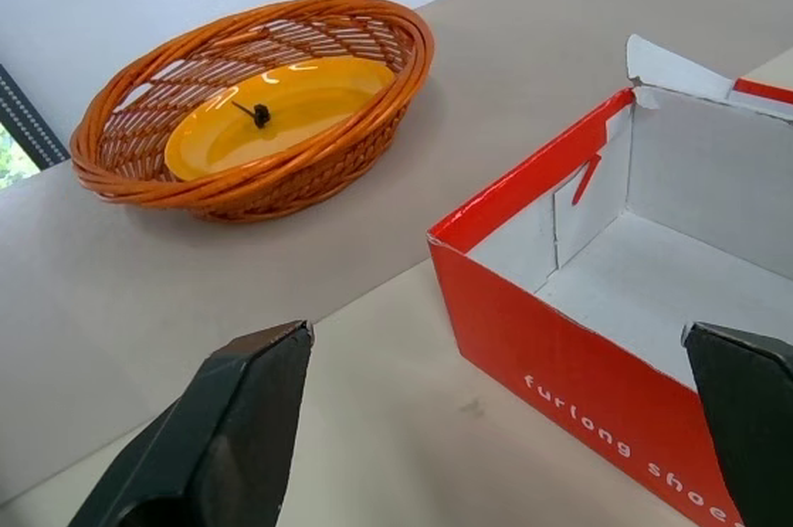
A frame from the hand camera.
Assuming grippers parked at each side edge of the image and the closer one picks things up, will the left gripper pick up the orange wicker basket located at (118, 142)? Yes
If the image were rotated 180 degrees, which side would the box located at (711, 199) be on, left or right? Left
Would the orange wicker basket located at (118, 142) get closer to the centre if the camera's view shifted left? Yes
